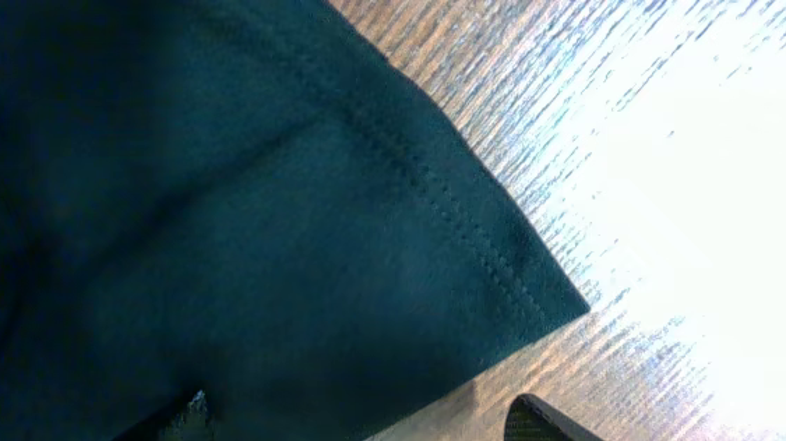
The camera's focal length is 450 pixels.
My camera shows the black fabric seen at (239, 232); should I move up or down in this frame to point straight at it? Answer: up
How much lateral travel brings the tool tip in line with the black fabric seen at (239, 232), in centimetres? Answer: 2.5 to the left
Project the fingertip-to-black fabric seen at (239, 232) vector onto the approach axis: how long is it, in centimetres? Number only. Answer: 1.6
